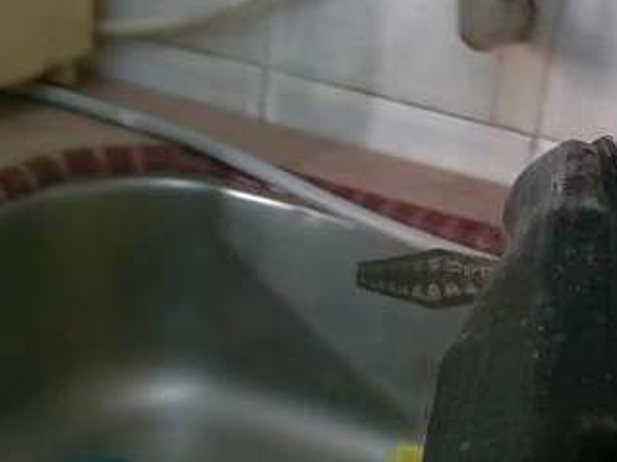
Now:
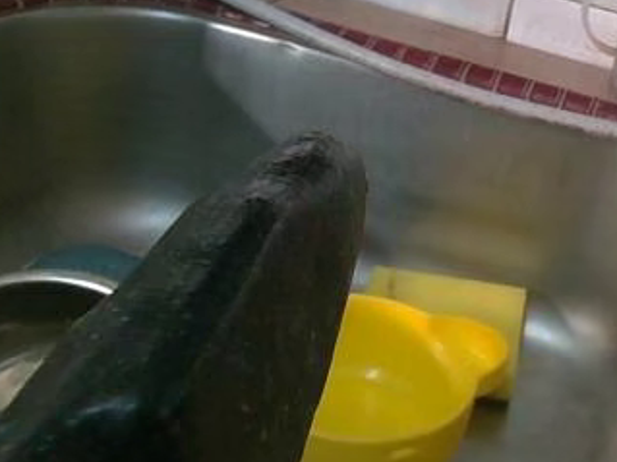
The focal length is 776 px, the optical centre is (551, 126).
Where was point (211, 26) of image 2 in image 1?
[228, 193]
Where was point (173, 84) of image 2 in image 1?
[187, 254]
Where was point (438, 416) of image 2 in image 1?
out of view
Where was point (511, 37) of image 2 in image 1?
hidden
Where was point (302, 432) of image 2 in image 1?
on the gripper
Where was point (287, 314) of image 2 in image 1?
on the gripper
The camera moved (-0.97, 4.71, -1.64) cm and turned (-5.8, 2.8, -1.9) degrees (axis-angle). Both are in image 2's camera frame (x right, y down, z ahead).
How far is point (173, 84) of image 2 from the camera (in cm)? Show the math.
In image 1: (187, 254)
Lens distortion: small
Corrected for the turn = (187, 254) rotated by (5.8, -2.8, 1.9) degrees = (141, 164)
Shift in y = 164 - 84 = 80 px
Pixels from centre = 164 - 126 = 38 px
Depth = (focal length · move down - pixels from centre · move ahead) / shift = (776 · 4.71 - 38 · (-1.64)) / 80 = (3654.96 - (-62.32)) / 80 = 3717.28 / 80 = 46.5 cm
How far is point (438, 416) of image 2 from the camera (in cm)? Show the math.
In image 1: out of view, so can't triangulate
Depth ≈ 32.8 cm
